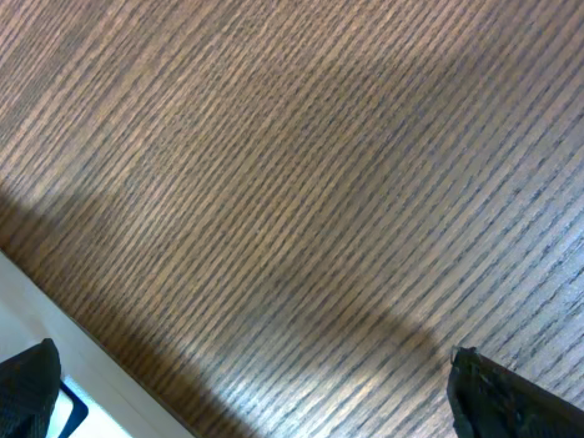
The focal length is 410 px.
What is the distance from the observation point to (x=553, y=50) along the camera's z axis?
0.334 feet

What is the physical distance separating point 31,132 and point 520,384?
5.35 inches

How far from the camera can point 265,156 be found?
0.108 meters

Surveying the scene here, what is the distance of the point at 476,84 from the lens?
0.104 meters

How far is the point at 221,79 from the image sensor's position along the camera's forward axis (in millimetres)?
108

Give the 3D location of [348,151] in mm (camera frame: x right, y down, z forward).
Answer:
(14, -17, 106)

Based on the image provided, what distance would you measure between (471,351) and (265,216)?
0.058 meters

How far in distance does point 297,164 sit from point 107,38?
6.5 cm

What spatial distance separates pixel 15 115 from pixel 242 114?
6.9 centimetres

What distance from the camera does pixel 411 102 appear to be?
0.105 m

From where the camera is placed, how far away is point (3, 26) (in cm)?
11.2

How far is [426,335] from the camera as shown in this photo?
0.349 feet

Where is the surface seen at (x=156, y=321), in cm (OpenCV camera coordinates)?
(-3.9, 2.9, 11.2)

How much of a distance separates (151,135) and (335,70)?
0.173 ft

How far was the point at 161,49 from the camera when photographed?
10.9 cm

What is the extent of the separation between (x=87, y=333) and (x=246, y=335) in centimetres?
4.8

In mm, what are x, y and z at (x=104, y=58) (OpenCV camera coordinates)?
(-54, -46, 110)

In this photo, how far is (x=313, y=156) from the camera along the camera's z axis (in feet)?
0.351
